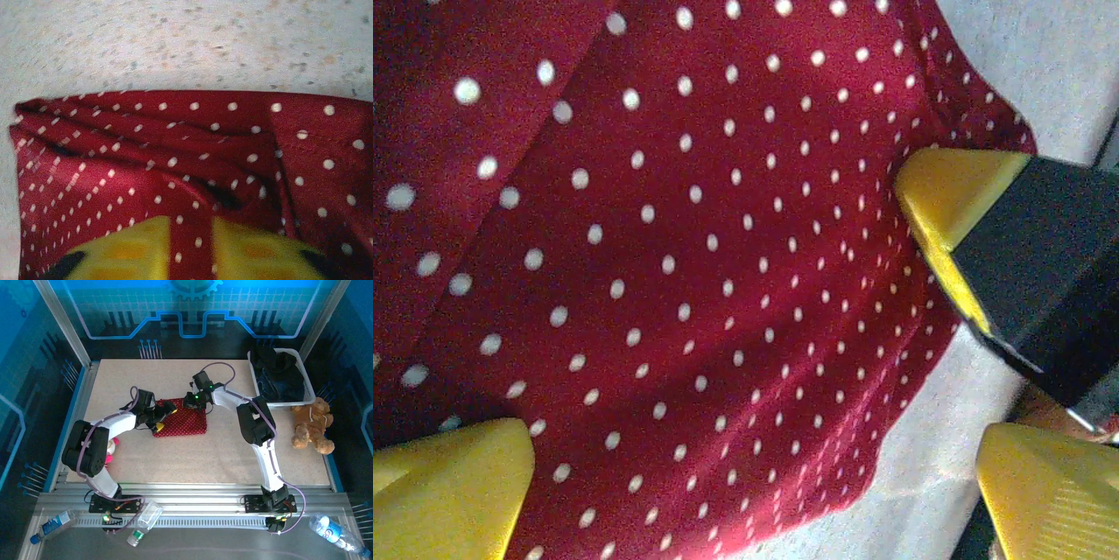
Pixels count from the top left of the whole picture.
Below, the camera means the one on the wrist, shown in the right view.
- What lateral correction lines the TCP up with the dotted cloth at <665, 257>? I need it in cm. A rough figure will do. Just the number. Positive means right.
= -2
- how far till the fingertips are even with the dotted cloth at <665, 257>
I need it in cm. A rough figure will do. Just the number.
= 3
